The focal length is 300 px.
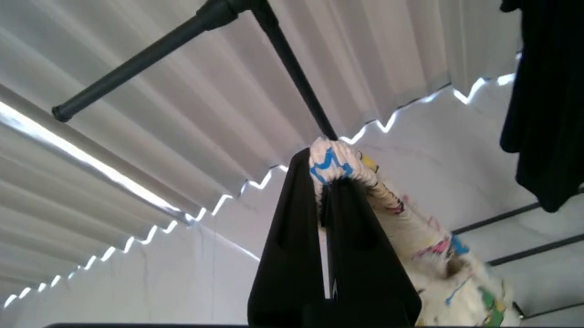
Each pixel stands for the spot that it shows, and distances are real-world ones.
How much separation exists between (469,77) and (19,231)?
7.669ft

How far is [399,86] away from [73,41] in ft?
4.187

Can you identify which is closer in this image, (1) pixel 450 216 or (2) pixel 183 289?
(1) pixel 450 216

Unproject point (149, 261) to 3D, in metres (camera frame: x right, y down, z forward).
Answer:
(-0.807, 0.547, 1.730)

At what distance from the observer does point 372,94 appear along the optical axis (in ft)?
4.411

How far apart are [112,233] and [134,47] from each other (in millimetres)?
1210

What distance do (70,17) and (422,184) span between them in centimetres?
136.8

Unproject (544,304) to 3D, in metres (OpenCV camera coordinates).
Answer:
(0.781, 0.415, 0.900)

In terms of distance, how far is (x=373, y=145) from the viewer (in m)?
1.450

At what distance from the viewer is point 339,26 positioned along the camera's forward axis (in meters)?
1.080

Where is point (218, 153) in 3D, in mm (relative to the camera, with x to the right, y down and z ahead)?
(-334, -70, 1434)

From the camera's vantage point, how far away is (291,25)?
3.393ft

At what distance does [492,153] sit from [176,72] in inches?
49.77

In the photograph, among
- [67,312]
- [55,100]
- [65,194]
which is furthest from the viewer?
[67,312]

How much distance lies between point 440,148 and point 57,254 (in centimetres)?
218.2

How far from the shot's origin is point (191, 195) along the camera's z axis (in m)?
1.613

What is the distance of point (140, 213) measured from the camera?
5.431ft

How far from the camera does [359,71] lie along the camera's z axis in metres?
1.246

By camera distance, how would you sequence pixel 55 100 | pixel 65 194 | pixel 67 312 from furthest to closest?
pixel 67 312 → pixel 65 194 → pixel 55 100

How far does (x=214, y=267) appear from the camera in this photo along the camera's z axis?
1504mm

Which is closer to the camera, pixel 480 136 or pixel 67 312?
pixel 480 136

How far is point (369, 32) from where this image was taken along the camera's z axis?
1138 millimetres
